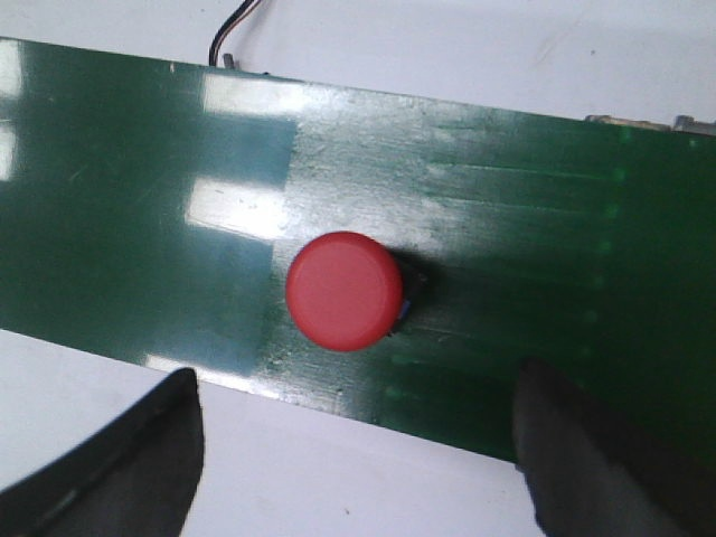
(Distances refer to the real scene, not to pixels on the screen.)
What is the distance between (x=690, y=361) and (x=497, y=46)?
18.6 centimetres

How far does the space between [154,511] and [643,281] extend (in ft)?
0.668

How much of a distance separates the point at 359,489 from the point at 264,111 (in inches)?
8.39

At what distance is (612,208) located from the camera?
8.94 inches

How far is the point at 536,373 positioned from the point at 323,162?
165 mm

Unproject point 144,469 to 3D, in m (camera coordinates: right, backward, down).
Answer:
(-0.032, -0.085, 0.033)

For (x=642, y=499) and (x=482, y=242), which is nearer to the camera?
(x=642, y=499)

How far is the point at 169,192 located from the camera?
26.3 centimetres

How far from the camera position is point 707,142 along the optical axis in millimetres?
221

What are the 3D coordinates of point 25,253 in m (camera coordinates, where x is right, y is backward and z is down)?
(-0.165, -0.278, -0.001)

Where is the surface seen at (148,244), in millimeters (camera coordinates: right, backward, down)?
(-99, -265, -5)

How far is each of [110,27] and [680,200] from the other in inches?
13.09

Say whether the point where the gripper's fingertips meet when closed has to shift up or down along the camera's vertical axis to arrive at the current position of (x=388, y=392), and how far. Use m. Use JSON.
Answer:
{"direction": "down", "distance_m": 0.028}

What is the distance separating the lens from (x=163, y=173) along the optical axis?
0.264 metres

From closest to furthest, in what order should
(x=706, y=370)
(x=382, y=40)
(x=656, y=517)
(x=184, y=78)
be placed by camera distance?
(x=656, y=517) < (x=706, y=370) < (x=184, y=78) < (x=382, y=40)

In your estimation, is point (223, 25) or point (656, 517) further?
point (223, 25)

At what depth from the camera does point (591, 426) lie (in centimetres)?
8.6

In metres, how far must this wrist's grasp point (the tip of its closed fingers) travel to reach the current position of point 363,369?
0.130

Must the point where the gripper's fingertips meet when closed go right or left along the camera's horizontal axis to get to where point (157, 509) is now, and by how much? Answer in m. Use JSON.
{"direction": "left", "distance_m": 0.035}

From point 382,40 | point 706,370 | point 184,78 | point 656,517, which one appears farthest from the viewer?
point 382,40

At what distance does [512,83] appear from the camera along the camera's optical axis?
0.302 meters

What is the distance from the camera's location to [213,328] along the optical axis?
25.8cm

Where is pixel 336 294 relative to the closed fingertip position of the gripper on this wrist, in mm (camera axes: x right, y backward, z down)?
(-8, -36, -21)

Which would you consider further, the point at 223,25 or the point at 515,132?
the point at 223,25

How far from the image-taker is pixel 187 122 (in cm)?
26.2

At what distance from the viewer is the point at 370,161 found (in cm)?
24.5

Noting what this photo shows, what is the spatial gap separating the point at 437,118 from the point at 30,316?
0.722ft
